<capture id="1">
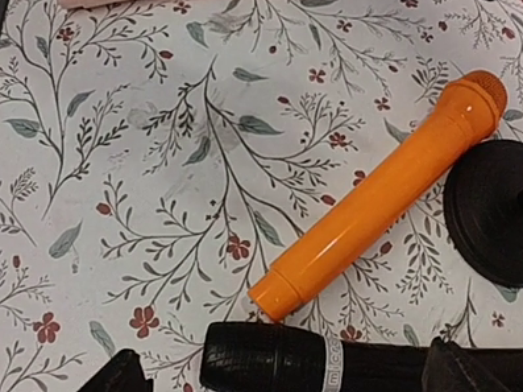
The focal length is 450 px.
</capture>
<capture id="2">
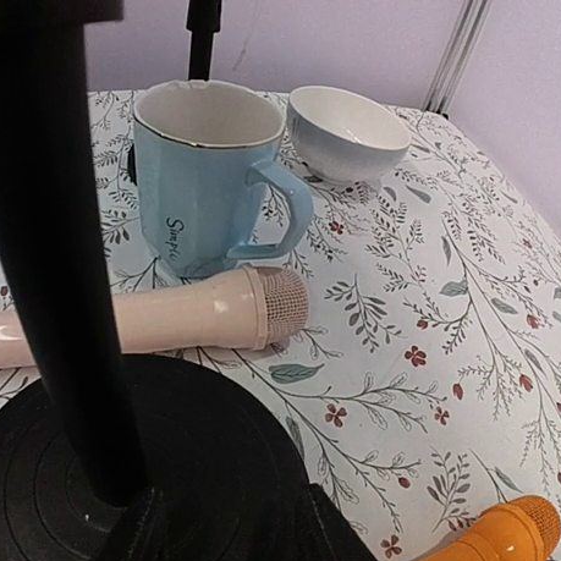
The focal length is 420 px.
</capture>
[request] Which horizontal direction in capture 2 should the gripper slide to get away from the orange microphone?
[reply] left
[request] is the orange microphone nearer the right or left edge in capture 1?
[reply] right
